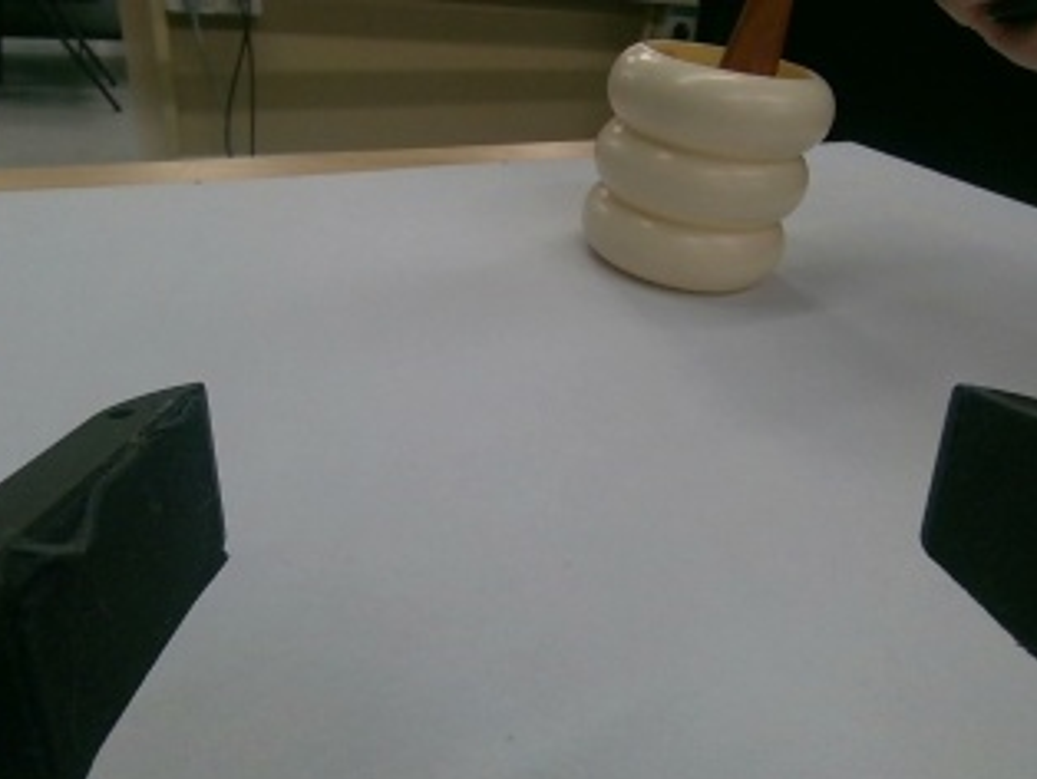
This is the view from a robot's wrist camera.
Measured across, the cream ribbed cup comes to 0.098 meters.
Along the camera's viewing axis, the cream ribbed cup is 0.304 meters out.
